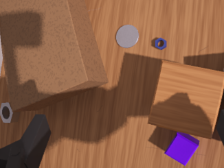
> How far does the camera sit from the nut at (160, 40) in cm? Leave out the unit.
20
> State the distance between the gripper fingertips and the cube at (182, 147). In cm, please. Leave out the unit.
7
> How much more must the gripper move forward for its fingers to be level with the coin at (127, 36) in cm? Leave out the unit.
12
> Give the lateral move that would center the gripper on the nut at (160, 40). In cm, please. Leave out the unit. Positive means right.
3
